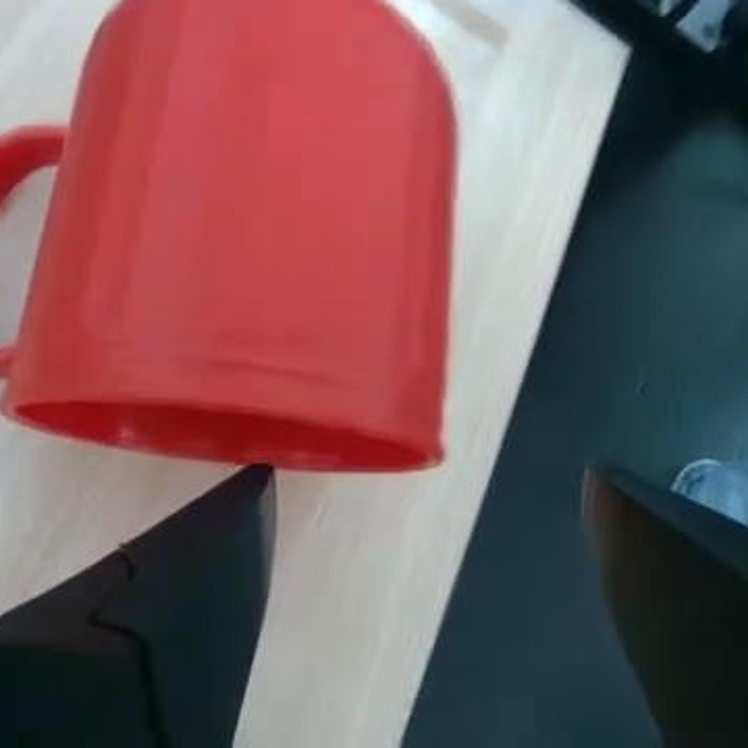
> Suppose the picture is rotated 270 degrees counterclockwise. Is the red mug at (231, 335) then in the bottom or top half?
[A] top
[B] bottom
A
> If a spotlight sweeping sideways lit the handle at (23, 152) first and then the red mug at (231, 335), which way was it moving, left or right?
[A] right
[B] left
A
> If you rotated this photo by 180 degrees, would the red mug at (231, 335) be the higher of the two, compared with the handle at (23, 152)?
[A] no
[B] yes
B
